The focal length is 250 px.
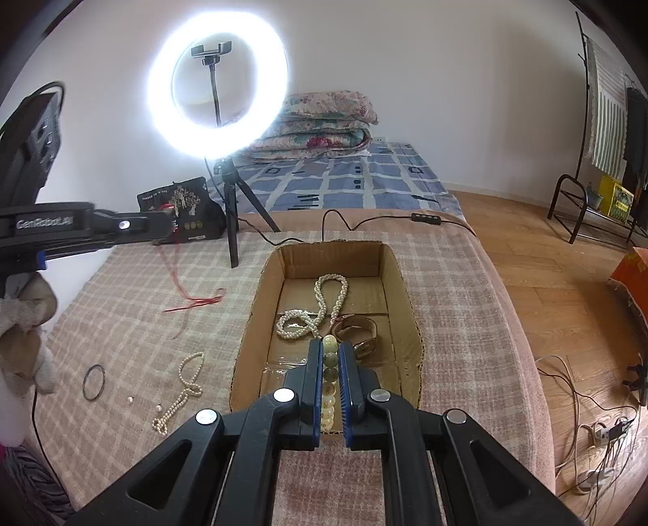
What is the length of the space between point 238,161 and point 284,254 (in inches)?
37.52

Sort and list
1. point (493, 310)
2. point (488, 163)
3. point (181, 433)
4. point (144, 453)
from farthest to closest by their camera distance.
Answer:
point (488, 163)
point (493, 310)
point (144, 453)
point (181, 433)

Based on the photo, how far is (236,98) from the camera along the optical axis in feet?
3.670

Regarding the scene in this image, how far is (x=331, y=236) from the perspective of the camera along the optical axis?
0.491 metres

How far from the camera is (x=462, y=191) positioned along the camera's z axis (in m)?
1.477

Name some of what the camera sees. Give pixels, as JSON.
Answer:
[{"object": "brown bangle", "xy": [359, 328]}, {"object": "bright ring light", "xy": [219, 87]}, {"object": "dark ring", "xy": [94, 382]}, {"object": "white pearl necklace", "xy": [320, 308]}, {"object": "small pearl string", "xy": [180, 395]}]

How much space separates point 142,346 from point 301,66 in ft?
5.235

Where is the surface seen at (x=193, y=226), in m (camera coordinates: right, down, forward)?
(-0.307, -0.126, 0.513)

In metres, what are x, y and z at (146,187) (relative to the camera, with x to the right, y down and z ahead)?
(-0.636, -0.329, 0.666)

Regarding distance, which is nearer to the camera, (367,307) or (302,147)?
(367,307)

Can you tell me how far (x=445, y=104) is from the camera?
3.646ft

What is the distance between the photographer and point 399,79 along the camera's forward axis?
106.3 centimetres

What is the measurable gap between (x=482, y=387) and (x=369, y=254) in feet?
0.801

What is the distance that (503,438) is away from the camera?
0.580 ft

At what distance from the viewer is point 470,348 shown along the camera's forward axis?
0.271 meters

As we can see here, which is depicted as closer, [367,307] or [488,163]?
[367,307]

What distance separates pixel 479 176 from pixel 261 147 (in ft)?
4.628

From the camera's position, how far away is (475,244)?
0.438m
